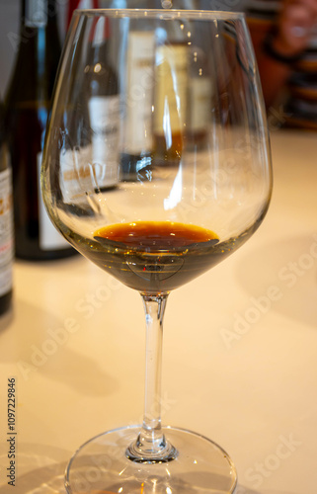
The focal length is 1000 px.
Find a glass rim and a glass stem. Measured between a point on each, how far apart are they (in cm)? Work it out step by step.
Glass rim: pixel (161, 13), depth ≈ 44.2 cm
Glass stem: pixel (152, 402), depth ≈ 48.6 cm
Offset in the image plane ≈ 17.8 cm
Depth offset = 48.6 - 44.2 = 4.4 cm
Straight-line distance = sqrt(offset in the image plane^2 + depth offset^2) = sqrt(17.8^2 + 4.4^2) = 18.3 cm
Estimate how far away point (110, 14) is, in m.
0.447
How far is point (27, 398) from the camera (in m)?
0.532
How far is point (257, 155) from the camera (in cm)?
46.4
